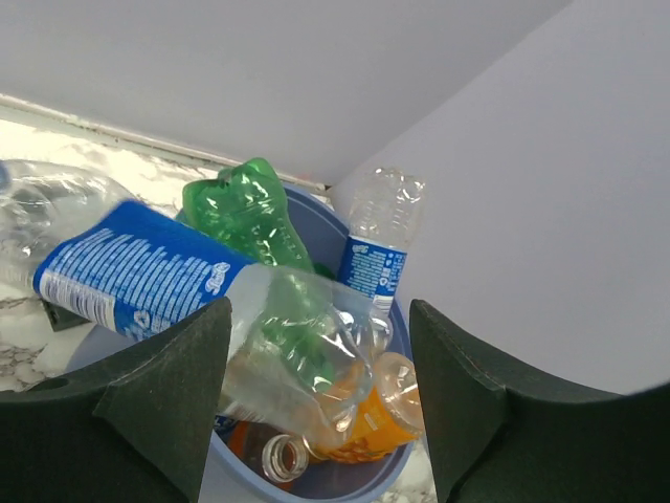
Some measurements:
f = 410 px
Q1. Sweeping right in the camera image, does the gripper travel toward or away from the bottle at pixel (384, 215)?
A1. Toward

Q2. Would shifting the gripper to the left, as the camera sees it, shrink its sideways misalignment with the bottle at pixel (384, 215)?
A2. No

